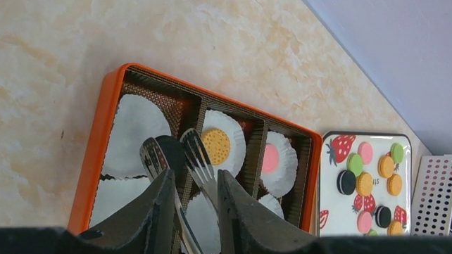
Prompt: Is the orange box at pixel column 91, row 170 to the right of the orange cookie at pixel column 216, row 146 or to the left of it, in the image?
Response: left

Prompt: Would 4 cm of travel straight ahead put the fingertips further forward than the orange box at pixel column 91, row 170?
Response: no

Prompt: Does forward motion of 21 cm put the gripper's fingertips on the far side of the point level with the orange cookie at pixel column 216, row 146?
Response: yes

